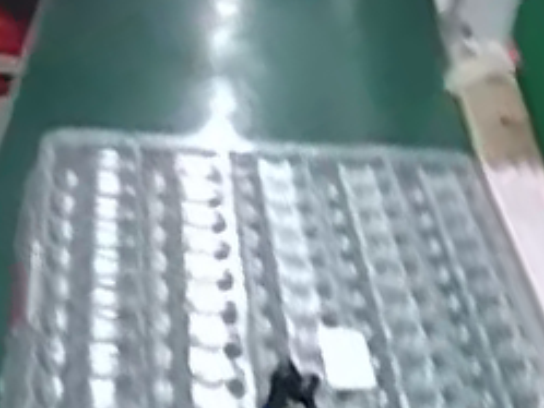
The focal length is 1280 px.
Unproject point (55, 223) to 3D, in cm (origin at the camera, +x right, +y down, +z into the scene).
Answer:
(-11.3, 1.0, 66.8)

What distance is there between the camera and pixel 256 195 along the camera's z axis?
0.711 m

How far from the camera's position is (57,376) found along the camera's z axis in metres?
0.578

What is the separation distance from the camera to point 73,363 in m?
0.587

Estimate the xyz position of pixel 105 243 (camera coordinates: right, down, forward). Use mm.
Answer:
(-85, 20, 652)

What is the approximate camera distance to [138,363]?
0.573 meters

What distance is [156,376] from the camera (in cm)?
58.0

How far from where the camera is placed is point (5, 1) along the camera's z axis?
1.596m

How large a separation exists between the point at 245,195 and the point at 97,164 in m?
0.084

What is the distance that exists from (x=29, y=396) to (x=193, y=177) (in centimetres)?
21.0

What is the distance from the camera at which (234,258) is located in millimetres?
662

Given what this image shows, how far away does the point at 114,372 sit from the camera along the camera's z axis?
22.33 inches

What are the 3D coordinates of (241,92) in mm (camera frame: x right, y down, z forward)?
(-32, -116, 1332)

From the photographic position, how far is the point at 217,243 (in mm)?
669

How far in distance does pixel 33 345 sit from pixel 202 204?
6.10 inches

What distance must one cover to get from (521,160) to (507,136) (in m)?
0.025

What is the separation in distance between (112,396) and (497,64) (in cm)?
45.4
